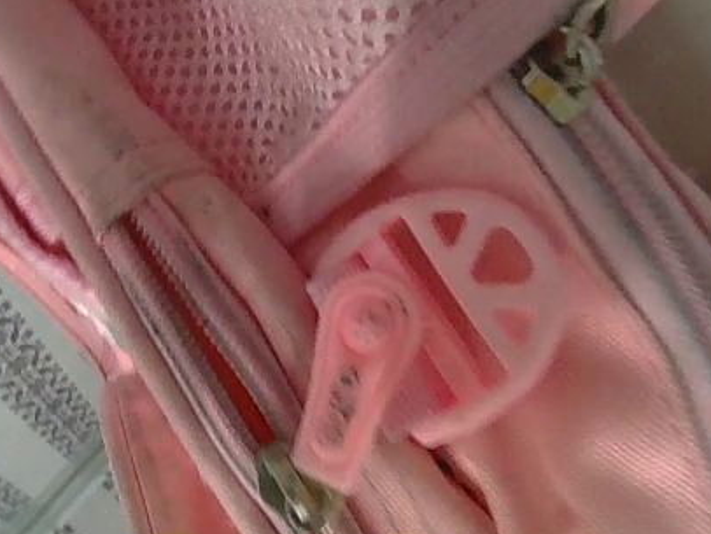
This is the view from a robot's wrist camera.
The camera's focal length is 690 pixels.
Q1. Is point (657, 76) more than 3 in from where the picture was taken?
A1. yes

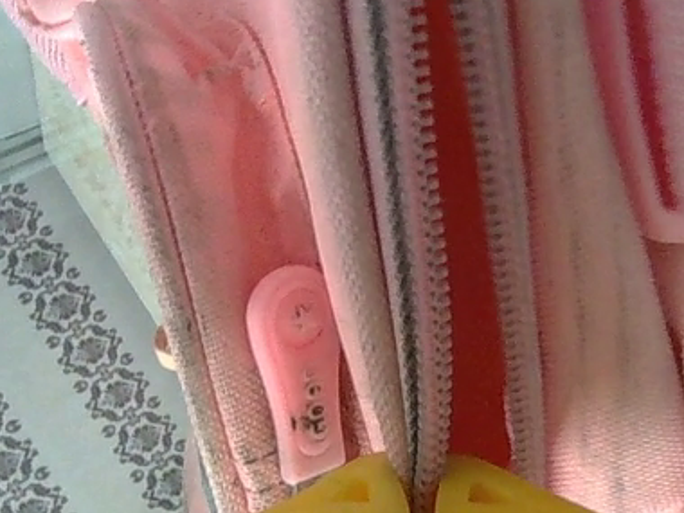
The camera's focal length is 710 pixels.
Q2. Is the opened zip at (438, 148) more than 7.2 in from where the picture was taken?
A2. no

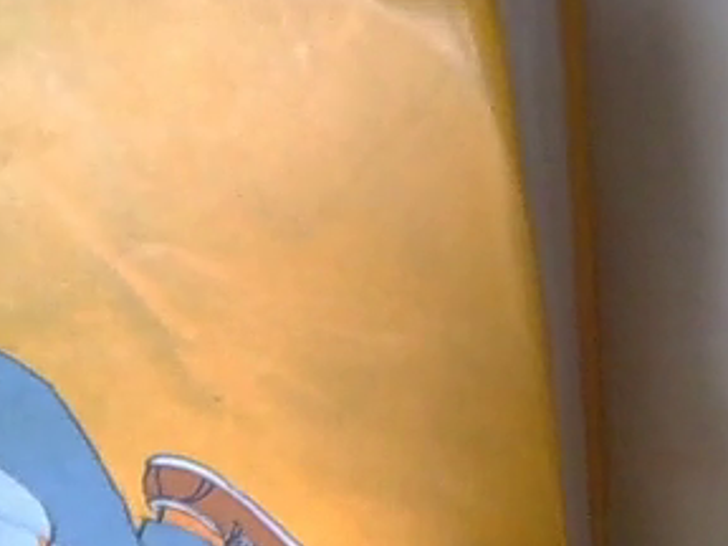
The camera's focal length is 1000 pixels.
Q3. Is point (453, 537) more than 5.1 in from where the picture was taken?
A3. no

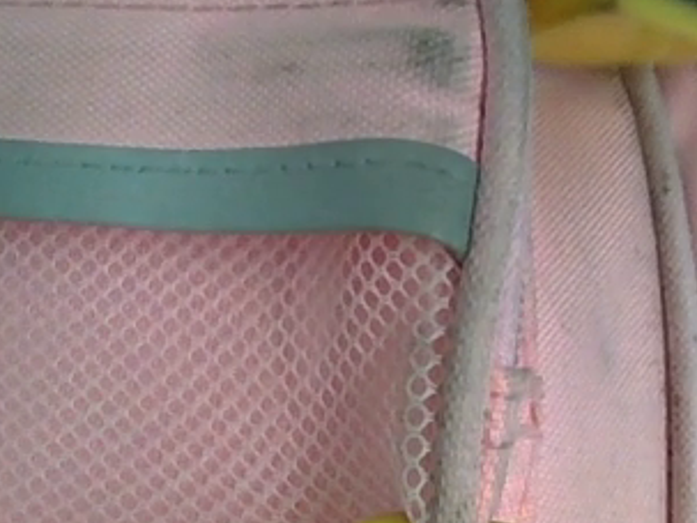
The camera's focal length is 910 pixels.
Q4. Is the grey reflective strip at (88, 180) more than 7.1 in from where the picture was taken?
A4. no

